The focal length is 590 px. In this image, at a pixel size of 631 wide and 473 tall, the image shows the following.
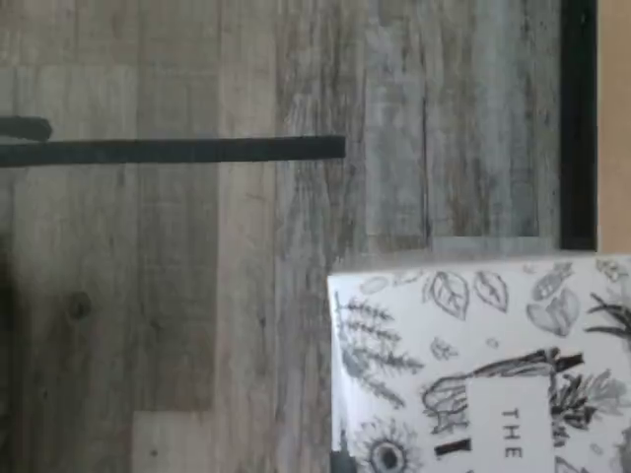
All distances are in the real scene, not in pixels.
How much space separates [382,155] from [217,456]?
0.886 feet

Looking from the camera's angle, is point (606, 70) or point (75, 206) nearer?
point (606, 70)

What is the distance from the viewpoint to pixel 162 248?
0.477 meters

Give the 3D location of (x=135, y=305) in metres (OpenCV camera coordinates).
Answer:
(-0.150, 0.047, 0.475)

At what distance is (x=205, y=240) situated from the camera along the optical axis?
47.6 cm

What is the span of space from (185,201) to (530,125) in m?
0.281

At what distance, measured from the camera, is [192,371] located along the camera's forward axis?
0.471 m

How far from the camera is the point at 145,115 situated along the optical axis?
19.01 inches

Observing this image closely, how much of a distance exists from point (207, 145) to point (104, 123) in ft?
0.282

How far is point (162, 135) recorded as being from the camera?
482 millimetres

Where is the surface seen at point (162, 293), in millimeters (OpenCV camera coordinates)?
(-129, 37, 475)

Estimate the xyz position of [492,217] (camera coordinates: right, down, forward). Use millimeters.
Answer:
(133, -24, 469)

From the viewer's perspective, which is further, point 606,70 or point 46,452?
point 46,452

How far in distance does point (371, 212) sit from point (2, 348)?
0.312m

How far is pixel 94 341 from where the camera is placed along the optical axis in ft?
1.558

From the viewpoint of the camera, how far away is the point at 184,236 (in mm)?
477

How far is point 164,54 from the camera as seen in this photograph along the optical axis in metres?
0.485

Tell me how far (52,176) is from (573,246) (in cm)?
41.2

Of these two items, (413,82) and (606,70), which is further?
(413,82)

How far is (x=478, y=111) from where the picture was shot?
0.473 meters

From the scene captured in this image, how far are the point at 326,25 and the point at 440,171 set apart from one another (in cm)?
14.9
